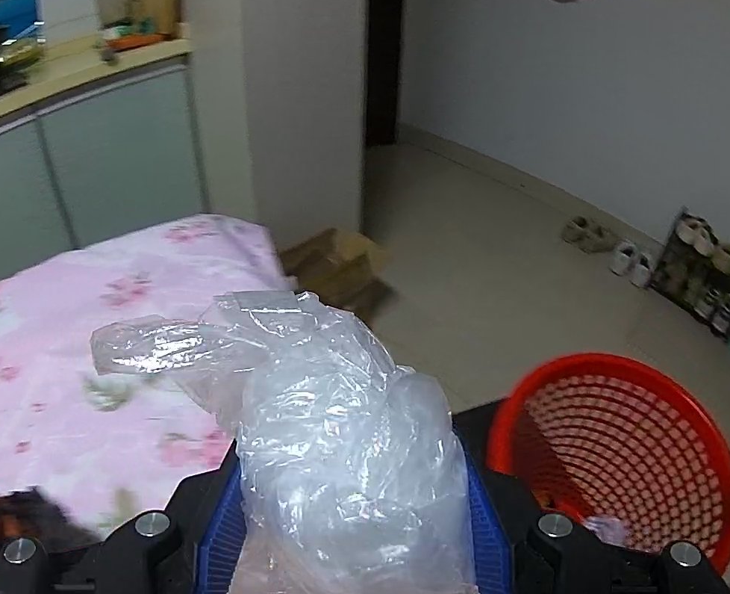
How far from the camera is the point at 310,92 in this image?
0.932 metres

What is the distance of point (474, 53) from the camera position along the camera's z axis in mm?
1877

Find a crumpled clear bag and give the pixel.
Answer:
[343, 465]

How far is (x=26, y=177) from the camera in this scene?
0.799 metres

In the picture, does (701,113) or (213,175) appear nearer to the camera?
(213,175)

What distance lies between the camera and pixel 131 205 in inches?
41.03

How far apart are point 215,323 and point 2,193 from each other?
1.038 meters

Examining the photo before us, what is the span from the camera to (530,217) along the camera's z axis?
6.058 ft

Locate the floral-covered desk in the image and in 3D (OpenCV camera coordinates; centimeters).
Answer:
(0, 367), at (-27.3, 4.9, 26.2)

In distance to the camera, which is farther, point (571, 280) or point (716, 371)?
point (571, 280)

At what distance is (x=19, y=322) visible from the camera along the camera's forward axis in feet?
0.977

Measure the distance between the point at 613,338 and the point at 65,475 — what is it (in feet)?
4.768

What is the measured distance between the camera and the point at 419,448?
9.6 centimetres

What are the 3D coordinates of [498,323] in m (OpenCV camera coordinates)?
(0.396, 0.077, 1.330)

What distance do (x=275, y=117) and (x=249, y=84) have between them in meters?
0.102

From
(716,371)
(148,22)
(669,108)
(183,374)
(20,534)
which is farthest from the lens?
(669,108)

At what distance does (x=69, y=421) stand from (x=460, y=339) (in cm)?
113.0

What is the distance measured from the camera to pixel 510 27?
1.674 meters

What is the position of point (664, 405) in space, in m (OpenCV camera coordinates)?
(0.245, 0.083, 0.309)
